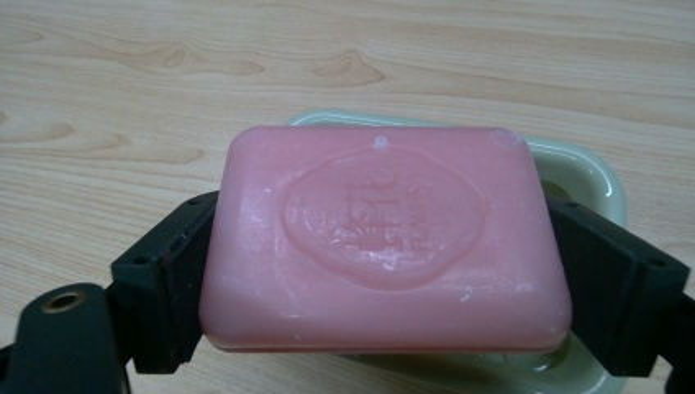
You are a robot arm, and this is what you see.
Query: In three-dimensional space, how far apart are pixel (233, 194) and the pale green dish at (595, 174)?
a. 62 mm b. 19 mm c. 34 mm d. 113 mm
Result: d. 113 mm
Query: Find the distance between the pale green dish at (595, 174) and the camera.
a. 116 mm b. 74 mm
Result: a. 116 mm
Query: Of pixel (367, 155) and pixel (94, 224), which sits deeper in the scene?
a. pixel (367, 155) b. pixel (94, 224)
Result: b. pixel (94, 224)
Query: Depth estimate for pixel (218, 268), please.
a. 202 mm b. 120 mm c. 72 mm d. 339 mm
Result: c. 72 mm
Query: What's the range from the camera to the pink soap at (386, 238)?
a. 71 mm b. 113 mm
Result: a. 71 mm
